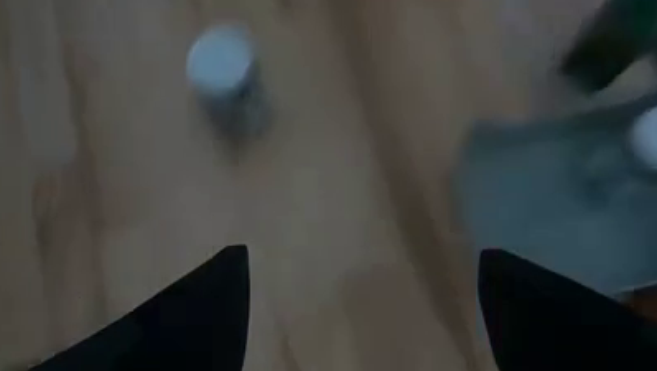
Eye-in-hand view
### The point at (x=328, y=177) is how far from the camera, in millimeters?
469 mm or so.

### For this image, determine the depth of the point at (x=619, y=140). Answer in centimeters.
Approximately 46.0 cm.

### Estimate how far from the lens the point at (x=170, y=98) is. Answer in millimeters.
It's about 489 mm away.

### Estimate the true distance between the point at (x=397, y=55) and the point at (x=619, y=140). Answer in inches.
Close to 8.2 in.

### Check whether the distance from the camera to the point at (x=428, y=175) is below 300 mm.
No

